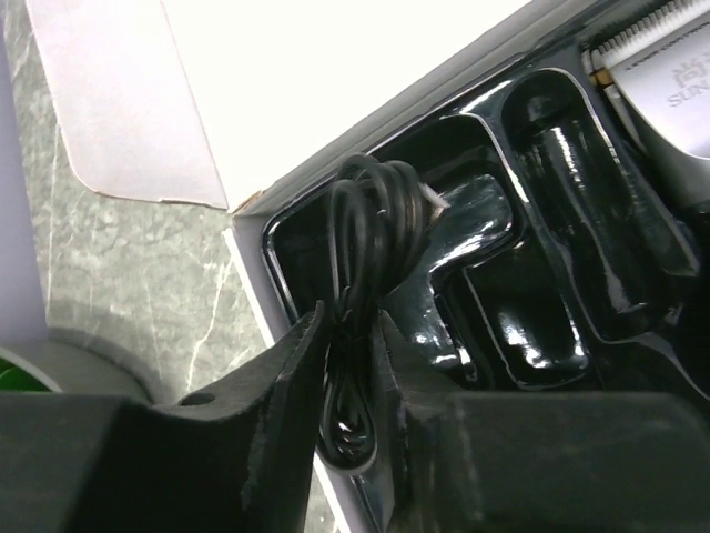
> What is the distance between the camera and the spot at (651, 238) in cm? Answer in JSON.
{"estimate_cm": 12}
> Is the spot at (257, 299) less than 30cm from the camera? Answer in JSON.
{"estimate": true}
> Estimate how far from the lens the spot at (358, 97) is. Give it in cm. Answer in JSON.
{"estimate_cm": 15}
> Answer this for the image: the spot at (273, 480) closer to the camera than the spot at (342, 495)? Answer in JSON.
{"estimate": true}
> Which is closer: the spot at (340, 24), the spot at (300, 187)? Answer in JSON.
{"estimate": "spot at (340, 24)"}
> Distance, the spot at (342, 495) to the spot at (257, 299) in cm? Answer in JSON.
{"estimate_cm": 9}
